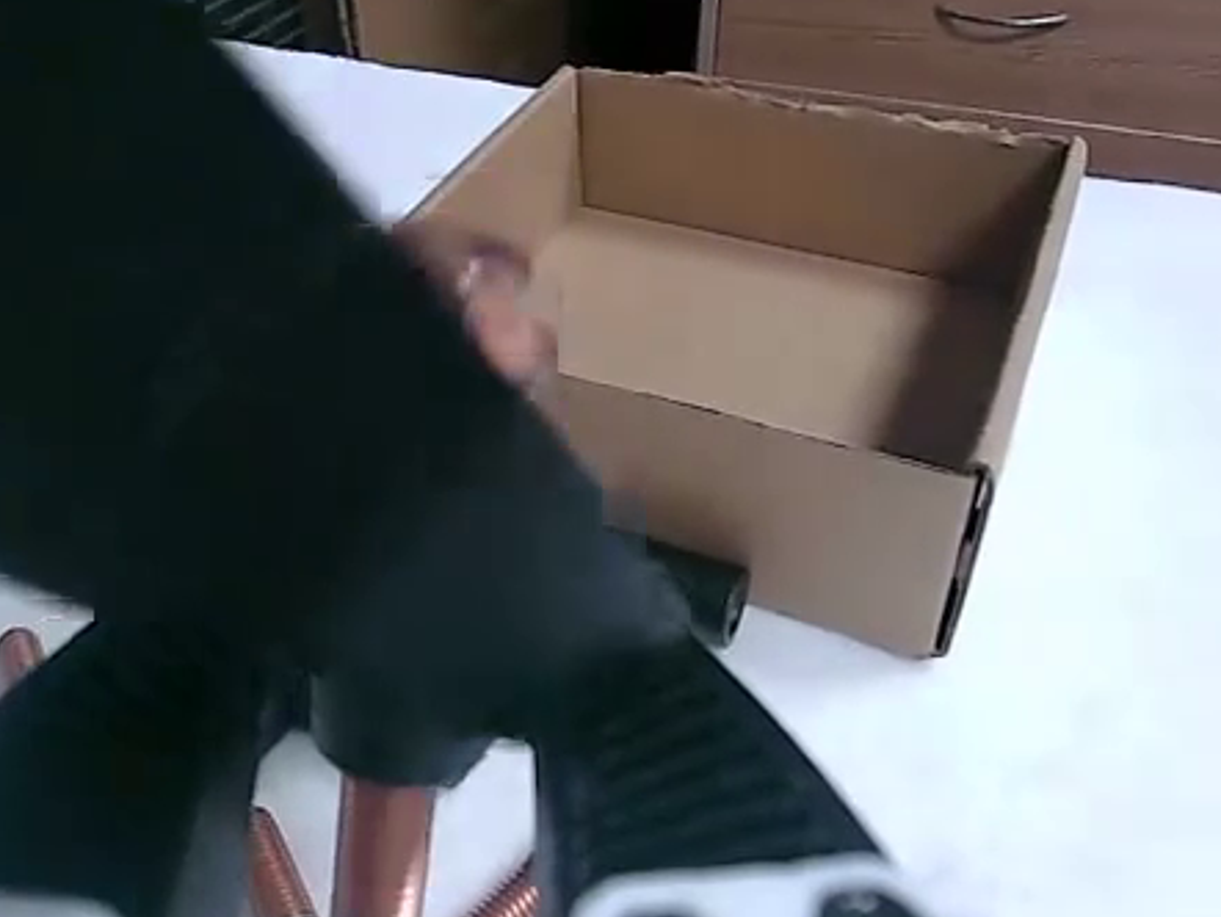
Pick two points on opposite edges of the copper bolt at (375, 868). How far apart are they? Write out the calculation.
True span ~ 1.1 cm
Opposite edges: (335, 864), (426, 874)
Span in pixels = sqrt((426 - 335)**2 + (874 - 864)**2) = 92 px
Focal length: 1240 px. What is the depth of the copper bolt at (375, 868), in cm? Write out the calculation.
Depth = focal length * true span / span in pixels = 1240 * 1.1 / 92 = 14.8 cm
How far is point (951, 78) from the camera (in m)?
1.092
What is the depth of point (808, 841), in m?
0.085
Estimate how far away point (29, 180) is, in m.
0.055
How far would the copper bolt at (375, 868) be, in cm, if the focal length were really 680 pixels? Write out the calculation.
Depth = focal length * true span / span in pixels = 680 * 1.1 / 92 = 8.1 cm
